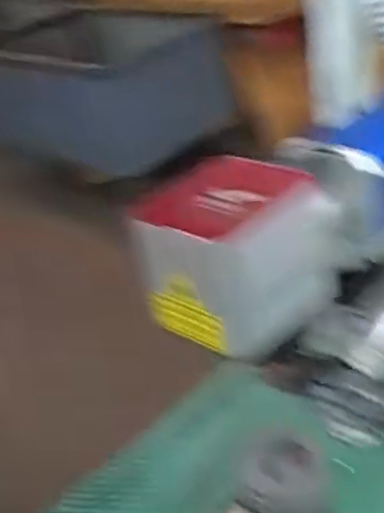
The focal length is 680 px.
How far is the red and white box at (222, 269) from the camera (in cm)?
53.6
